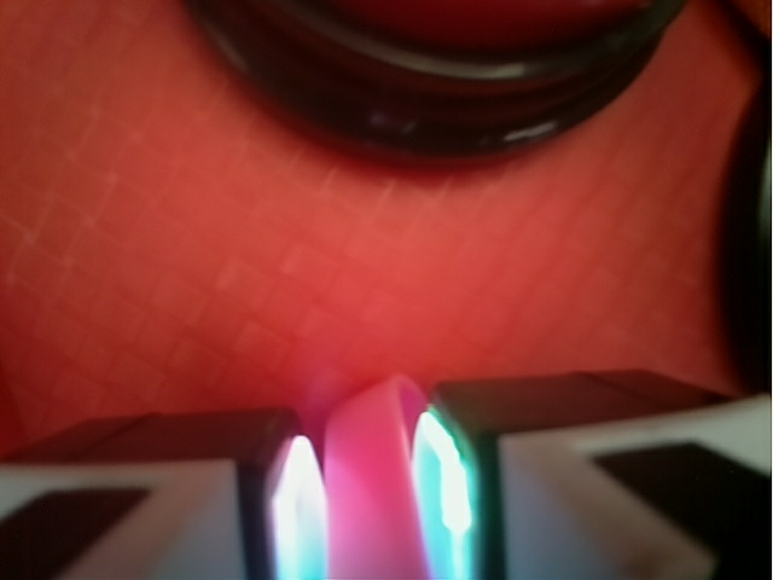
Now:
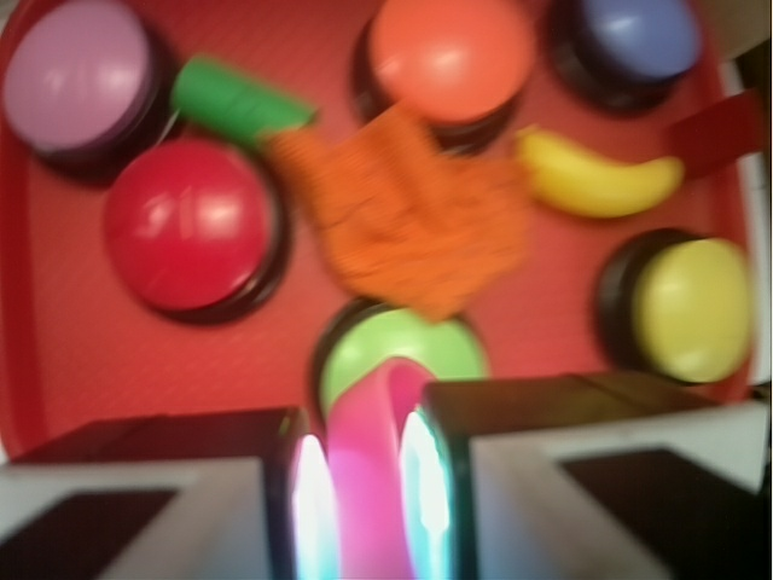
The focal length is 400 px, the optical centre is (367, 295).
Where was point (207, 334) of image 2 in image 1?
[464, 194]
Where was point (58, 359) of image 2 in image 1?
[54, 337]
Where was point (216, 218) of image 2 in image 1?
out of view
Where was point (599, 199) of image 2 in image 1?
out of view
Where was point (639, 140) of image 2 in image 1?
out of view
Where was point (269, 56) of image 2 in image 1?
out of view
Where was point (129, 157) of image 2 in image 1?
out of view
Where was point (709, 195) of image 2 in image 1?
out of view
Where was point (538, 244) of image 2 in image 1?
out of view
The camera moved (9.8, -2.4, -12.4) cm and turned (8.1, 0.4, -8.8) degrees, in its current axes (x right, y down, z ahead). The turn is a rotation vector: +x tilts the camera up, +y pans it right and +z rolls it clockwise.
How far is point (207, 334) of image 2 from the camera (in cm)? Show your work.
Same point in image 1: (464, 194)
Lens distortion: small
Without the rotation = (464, 194) rotated by (-8.1, -0.4, 8.8) degrees = (469, 268)
Disparity in x = 469 - 207 = 262 px
Pixels from centre = 469 - 367 = 102 px
Depth = (focal length * move right - pixels from centre * move ahead) / disparity = (400 * 9.8 - 102 * (-12.4)) / 262 = (3920 - (-1264.8)) / 262 = 5184.8 / 262 = 19.8 cm
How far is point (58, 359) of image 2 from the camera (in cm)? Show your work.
Same point in image 1: (54, 337)
Lens distortion: too large to triangulate
Estimated depth: about 19.1 cm
